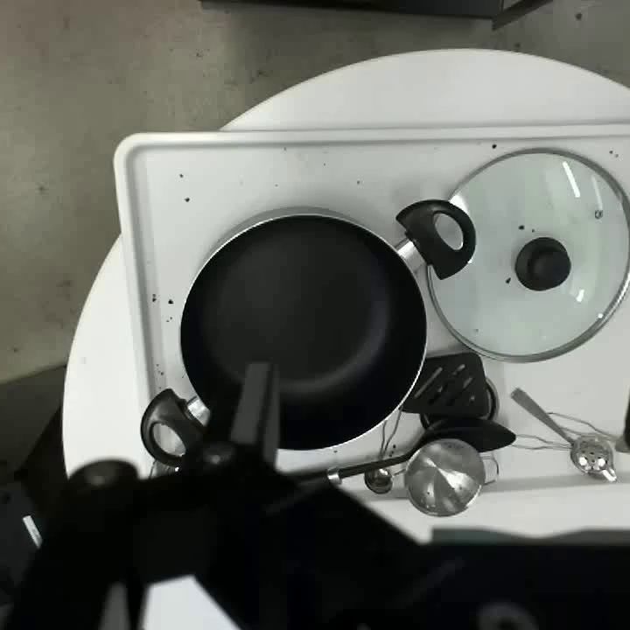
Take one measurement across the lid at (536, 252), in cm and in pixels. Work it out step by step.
Physical span ≈ 24.3 cm
Edge pixels: (504, 358), (566, 154)
Span in the image = √((566 - 504)² + (358 - 154)²) = 213 px
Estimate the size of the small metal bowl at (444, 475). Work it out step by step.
Physical span ≈ 10.0 cm
Edge pixels: (415, 506), (473, 448)
Span in the image = √((473 - 415)² + (506 - 448)²) = 82 px
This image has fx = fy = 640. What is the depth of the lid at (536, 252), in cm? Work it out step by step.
Depth = focal length × physical span / span in the image = 640 × 24.3 / 213 = 73.0 cm
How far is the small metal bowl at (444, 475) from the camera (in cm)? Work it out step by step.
Depth = focal length × physical span / span in the image = 640 × 10.0 / 82 = 78.0 cm
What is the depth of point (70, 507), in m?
0.100
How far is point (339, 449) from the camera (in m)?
0.798
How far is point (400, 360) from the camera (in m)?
0.719
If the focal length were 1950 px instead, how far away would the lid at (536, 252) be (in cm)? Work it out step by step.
Depth = focal length × physical span / span in the image = 1950 × 24.3 / 213 = 222.5 cm
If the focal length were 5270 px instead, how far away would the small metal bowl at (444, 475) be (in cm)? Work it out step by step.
Depth = focal length × physical span / span in the image = 5270 × 10.0 / 82 = 642.7 cm
